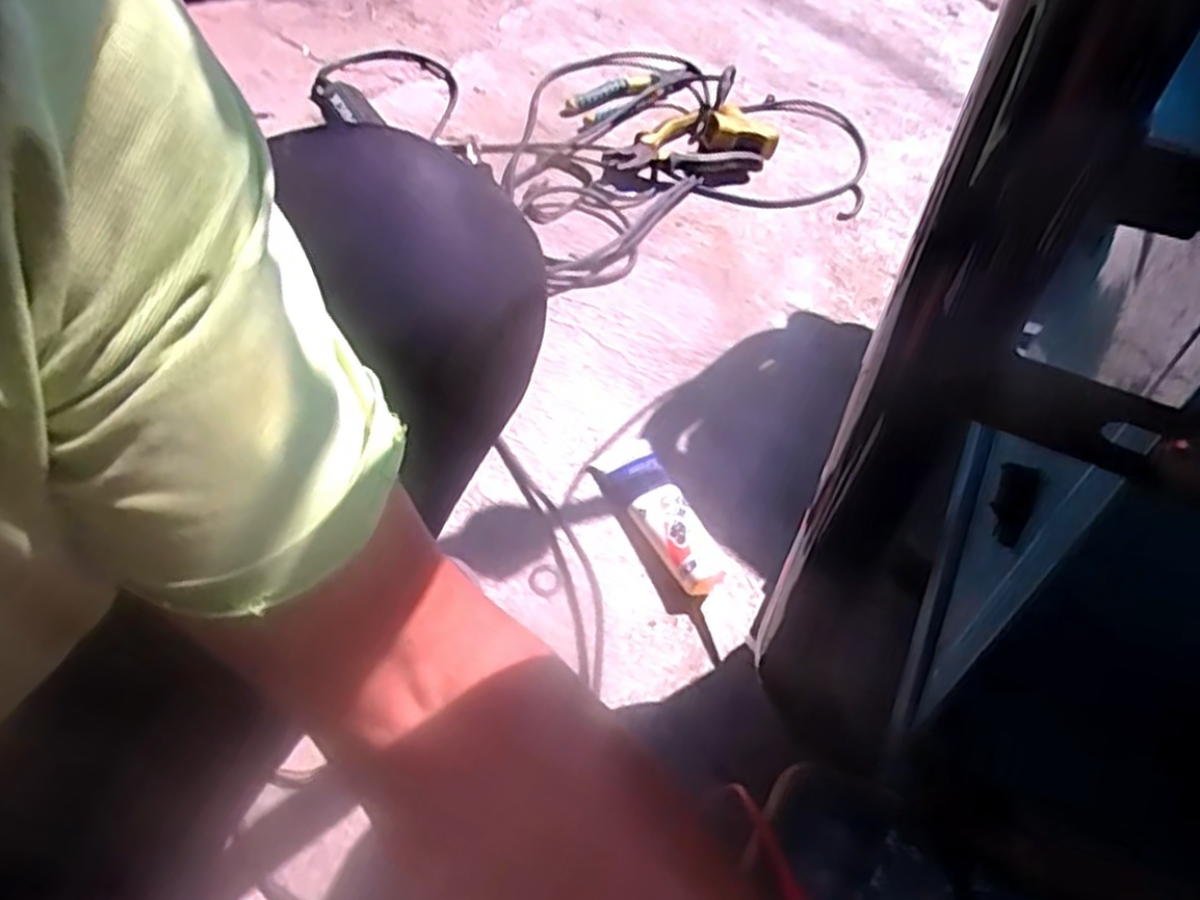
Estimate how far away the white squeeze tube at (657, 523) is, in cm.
74.7
